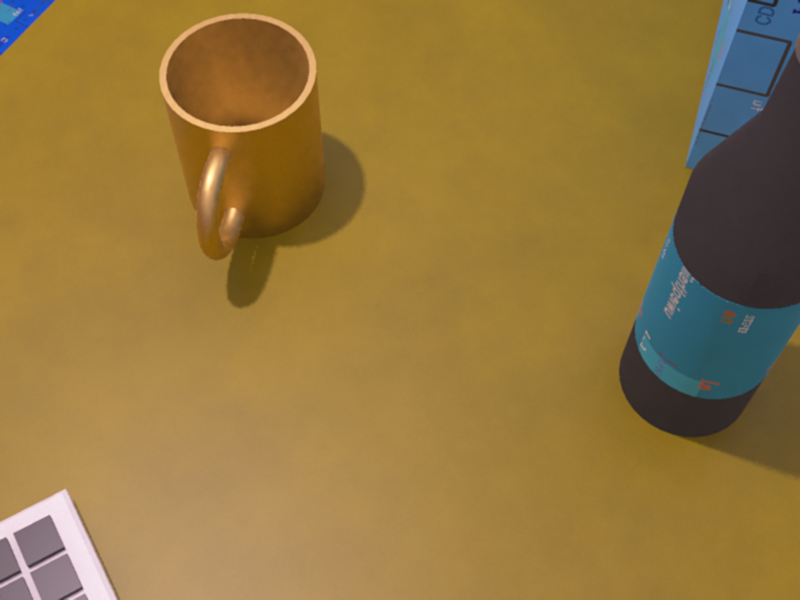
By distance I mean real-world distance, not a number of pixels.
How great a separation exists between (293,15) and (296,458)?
268 mm

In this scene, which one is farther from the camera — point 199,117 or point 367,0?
point 367,0

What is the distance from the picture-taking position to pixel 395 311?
0.534 metres

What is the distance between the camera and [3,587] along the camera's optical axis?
1.472ft

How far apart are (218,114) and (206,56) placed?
4.2 centimetres

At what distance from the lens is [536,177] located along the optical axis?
1.886 feet

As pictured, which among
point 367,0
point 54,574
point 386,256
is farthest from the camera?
point 367,0

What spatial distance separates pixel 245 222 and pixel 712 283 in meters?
0.236

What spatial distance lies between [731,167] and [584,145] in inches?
8.40

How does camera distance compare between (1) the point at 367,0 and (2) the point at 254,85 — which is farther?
(1) the point at 367,0

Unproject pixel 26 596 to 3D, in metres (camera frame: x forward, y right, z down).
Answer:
(0.447, -0.149, 0.118)

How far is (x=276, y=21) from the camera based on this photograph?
516mm

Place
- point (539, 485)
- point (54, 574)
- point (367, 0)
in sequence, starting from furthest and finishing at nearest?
point (367, 0) > point (539, 485) > point (54, 574)

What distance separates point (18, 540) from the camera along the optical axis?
458 millimetres

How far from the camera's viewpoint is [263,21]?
1.695 feet

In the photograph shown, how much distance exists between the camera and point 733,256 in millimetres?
385

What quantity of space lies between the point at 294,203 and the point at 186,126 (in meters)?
0.073

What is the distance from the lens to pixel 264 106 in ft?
1.870

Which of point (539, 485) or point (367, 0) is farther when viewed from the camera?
point (367, 0)

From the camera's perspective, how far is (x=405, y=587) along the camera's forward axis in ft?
1.532

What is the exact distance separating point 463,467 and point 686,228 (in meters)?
0.155

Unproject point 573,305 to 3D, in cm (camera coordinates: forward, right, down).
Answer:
(53.6, 8.3, 0.3)

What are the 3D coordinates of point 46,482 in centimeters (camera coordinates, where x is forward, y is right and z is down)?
(48.9, -15.4, 8.0)
